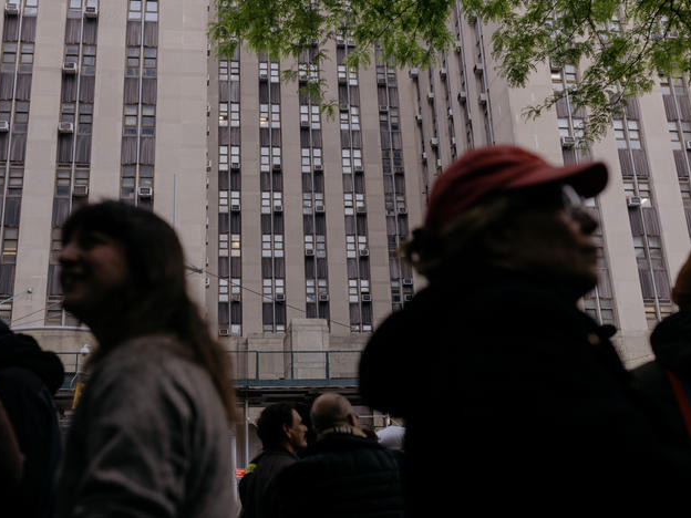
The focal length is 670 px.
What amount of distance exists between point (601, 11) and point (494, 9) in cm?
150

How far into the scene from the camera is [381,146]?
5824 cm

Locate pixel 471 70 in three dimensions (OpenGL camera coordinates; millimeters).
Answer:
(8106, 12179, -42993)

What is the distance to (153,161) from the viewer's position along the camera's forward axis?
34590 mm

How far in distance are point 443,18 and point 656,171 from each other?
103 feet

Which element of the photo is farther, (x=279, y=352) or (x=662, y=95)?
(x=662, y=95)

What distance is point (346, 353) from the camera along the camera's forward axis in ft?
84.8

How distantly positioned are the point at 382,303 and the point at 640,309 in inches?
886

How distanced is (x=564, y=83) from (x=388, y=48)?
101ft

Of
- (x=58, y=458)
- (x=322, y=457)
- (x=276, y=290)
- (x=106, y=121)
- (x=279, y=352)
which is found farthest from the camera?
(x=276, y=290)

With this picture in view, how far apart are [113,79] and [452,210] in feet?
123

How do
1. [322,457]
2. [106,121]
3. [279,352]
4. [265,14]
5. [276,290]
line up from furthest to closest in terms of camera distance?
[276,290] > [106,121] > [279,352] > [265,14] > [322,457]

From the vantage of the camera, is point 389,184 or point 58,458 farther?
point 389,184

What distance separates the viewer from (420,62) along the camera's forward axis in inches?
387

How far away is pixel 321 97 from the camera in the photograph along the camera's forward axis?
10201 mm

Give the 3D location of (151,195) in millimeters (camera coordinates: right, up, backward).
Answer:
(-9902, 3243, -33841)

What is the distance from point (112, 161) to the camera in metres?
34.3

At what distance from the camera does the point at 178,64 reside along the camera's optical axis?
36471 mm

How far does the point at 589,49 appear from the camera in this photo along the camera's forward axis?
10.0 meters

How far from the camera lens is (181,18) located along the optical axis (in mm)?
37408

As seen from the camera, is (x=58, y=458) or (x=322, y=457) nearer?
(x=58, y=458)

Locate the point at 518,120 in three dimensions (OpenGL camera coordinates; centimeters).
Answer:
(953, 764, -3666)

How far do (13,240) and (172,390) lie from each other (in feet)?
112
